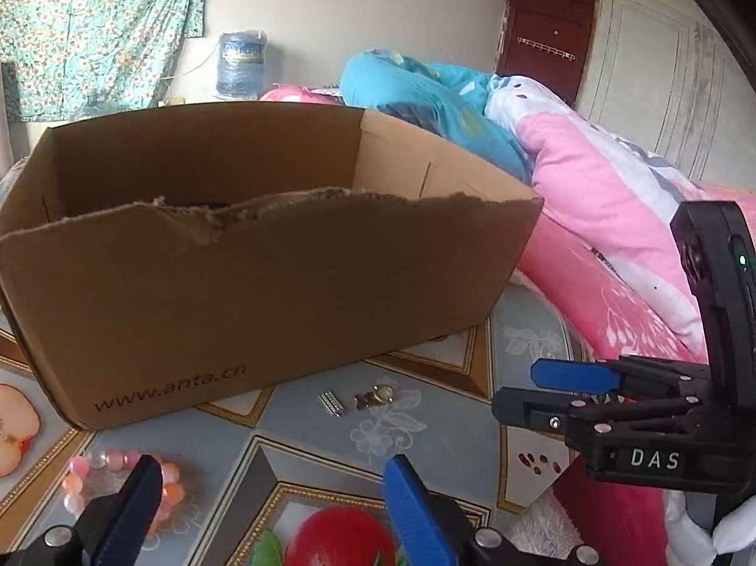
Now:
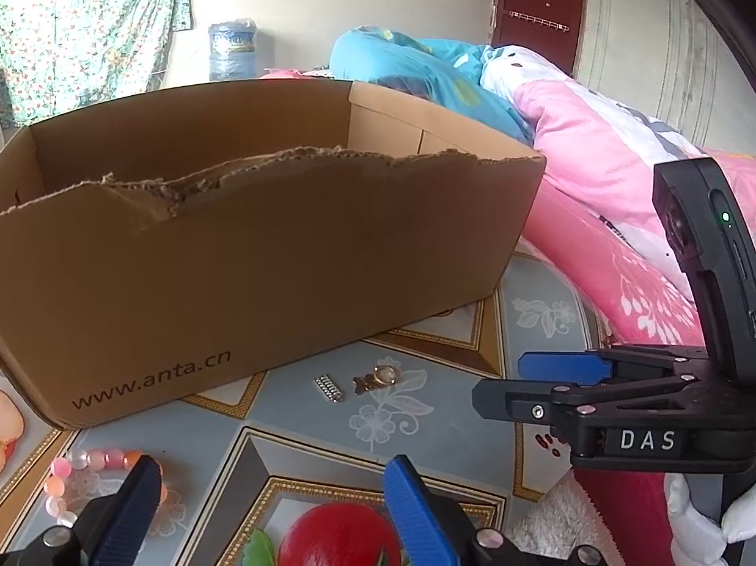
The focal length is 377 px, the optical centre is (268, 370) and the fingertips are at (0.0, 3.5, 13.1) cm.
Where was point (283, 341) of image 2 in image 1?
[294, 358]
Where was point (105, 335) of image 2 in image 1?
[138, 343]
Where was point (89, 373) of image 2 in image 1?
[114, 379]
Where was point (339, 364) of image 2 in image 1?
[342, 381]
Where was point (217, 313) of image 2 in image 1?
[241, 330]
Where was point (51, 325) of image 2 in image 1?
[90, 330]
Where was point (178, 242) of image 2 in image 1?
[212, 264]
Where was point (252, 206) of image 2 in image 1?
[284, 237]
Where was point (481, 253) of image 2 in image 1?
[477, 284]
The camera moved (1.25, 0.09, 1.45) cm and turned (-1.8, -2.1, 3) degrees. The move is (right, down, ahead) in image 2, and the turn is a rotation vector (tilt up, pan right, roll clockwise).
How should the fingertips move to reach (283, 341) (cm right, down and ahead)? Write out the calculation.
In image 1: (294, 358)
Lens distortion: small
Corrected for the turn = (294, 358) rotated by (1.8, 2.1, -3) degrees = (307, 344)
Shift in x = 307 - 283 = 24 px
Pixels from centre = 307 - 268 = 39 px
Depth = (focal length * move right - pixels from centre * move ahead) / shift = (377 * 1.25 - 39 * 1.45) / 24 = (471.25 - 56.55) / 24 = 414.7 / 24 = 17.3 cm
Right of the camera = (x - centre x) * depth / focal length = (283 - 268) * 17.3 / 377 = 0.7 cm
Down from the camera = (y - centre y) * depth / focal length = (341 - 370) * 17.3 / 377 = -1.3 cm
Offset = (right, down, depth) - fingertips = (0.7, -1.3, 17.3) - (0.0, 3.5, 13.1) = (0.7, -4.8, 4.2) cm
Between the fingers? no
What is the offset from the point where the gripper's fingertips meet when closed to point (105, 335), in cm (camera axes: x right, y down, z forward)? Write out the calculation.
In image 1: (138, 343)
Lens distortion: too large to triangulate
Estimated depth ≈ 12.9 cm
Right of the camera ≈ -6.0 cm
Down from the camera ≈ -1.3 cm
Offset = (right, down, depth) - fingertips = (-6.0, -1.3, 12.9) - (0.0, 3.5, 13.1) = (-6.0, -4.8, -0.2) cm
Between the fingers? no
